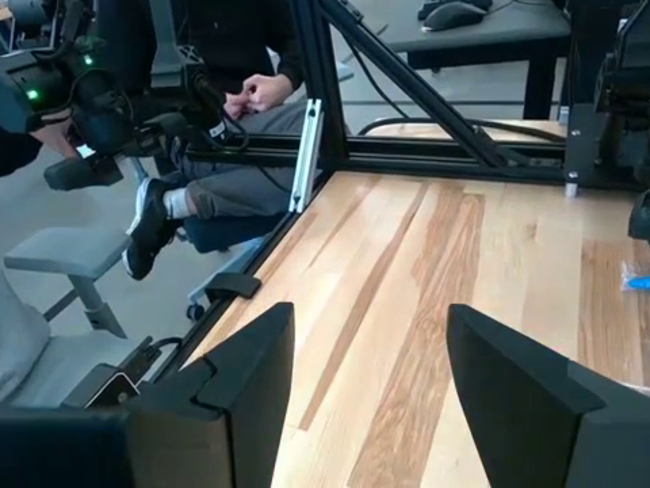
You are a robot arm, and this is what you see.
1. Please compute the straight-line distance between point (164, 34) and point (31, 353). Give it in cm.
Approx. 51.3 centimeters.
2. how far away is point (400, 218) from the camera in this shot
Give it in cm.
Approx. 51.2 centimeters.
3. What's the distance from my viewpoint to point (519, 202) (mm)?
Approx. 496 millimeters.
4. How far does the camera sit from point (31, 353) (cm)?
Approx. 66.9 centimeters.
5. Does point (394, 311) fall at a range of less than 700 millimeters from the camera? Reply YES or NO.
YES.
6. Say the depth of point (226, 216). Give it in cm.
Approx. 116.1 centimeters.
